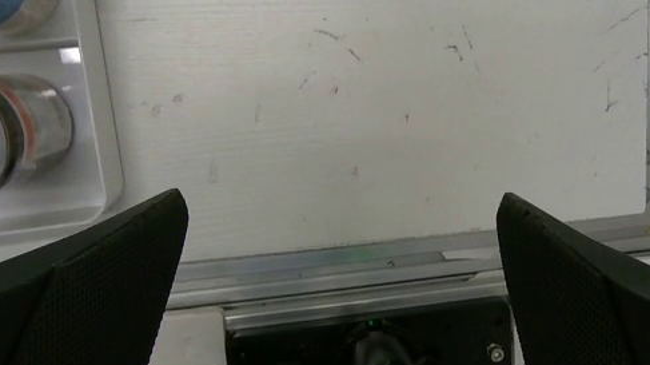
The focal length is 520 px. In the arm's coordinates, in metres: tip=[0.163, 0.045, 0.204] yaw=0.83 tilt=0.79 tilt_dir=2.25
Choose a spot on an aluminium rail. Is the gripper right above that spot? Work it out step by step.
Aluminium rail: at (337, 265)
Going straight down, the gripper lands at: (310, 138)
Gap right in the picture ~ 0.019 m
Gap up in the picture ~ -0.090 m
Picture right, in the arm's axes = (cos(yaw), sin(yaw)) = (cos(0.83), sin(0.83)) = (0.675, 0.738)
Picture up, in the arm's axes = (-sin(yaw), cos(yaw)) = (-0.738, 0.675)
Move = gap right * picture right + gap up * picture up = 0.019 * (0.675, 0.738) + (-0.090) * (-0.738, 0.675) = (0.079, -0.047) m
Goal = tip + move = (0.163, 0.045) + (0.079, -0.047) = (0.242, -0.002) m
Distance to move = sqrt(0.079**2 + (-0.047)**2) = 0.092 m
Lined up (within 0.02 m)? 0.092 >= 0.02, so no
